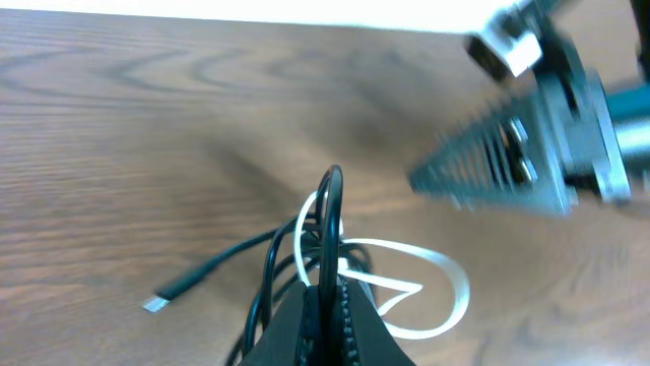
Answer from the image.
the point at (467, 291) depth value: 16.7 inches
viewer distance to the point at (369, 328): 2.7 inches
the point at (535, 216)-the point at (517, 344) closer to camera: the point at (517, 344)
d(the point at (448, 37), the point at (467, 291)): 20.0 inches
